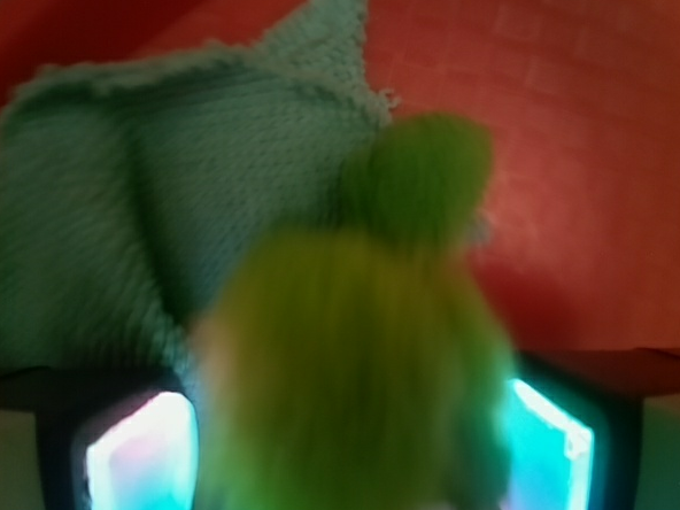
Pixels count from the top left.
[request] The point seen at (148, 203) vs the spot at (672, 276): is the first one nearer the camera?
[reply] Yep.
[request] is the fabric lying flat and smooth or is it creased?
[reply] creased, with a fold in it
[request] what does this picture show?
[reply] a blurry, fuzzy-looking green object close to the camera between two gripper fingers, with a greenish knit cloth and a red surface behind it.
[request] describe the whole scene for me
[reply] a blurred yellow-green object with a rounder green part at its top fills the lower middle of the view, between dark gripper fingers with bright glowing patches. behind it on the left is a crumpled grey-green knit fabric with a frayed edge. the rest of the background is a red surface with a faint grid-like texture.
